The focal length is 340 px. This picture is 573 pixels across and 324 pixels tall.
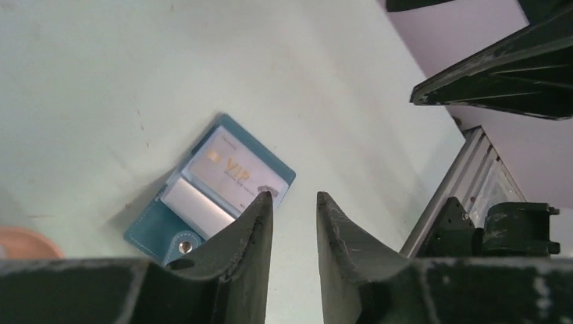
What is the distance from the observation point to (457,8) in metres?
0.566

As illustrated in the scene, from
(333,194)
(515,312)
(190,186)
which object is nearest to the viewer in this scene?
(515,312)

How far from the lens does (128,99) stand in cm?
30.6

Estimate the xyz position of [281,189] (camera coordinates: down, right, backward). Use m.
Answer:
(0.028, -0.005, -0.350)

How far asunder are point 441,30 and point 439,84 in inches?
20.66

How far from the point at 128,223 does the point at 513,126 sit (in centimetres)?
66.5

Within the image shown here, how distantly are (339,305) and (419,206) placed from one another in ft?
1.506

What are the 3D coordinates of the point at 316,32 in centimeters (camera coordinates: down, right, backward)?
(-18.2, 4.3, -46.8)

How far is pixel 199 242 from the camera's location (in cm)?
26.5

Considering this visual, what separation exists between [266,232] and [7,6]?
31.0cm

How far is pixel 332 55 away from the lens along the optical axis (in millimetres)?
474

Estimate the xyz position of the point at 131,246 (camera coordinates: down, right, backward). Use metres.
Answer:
(0.068, -0.125, -0.275)

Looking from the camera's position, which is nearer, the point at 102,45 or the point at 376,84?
the point at 102,45

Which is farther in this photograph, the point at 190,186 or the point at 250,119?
the point at 250,119

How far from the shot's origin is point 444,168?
1.805 ft

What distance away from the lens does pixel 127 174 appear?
0.949 feet

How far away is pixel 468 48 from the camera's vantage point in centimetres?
58.9

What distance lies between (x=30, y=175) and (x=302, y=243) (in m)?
0.248

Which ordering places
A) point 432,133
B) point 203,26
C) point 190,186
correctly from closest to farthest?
1. point 190,186
2. point 203,26
3. point 432,133

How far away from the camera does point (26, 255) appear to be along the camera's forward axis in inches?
9.25

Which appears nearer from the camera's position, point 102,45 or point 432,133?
point 102,45

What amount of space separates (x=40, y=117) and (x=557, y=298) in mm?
325

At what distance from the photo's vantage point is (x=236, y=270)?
0.223 feet
